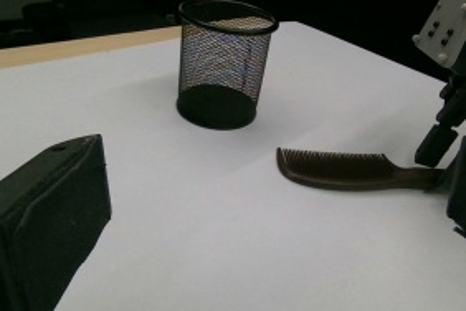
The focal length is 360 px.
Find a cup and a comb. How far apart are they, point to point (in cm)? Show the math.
Cup: pixel (228, 28), depth: about 28.8 cm
Comb: pixel (324, 169), depth: about 31.6 cm
Gap across the image: about 14.1 cm
Depth gap = 31.6 - 28.8 = 2.8 cm
Distance = sqrt(gap across the image^2 + depth gap^2) = sqrt(14.1^2 + 2.8^2) = 14.4 cm
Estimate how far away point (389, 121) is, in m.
0.422
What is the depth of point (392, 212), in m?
0.292
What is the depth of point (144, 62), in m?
0.442
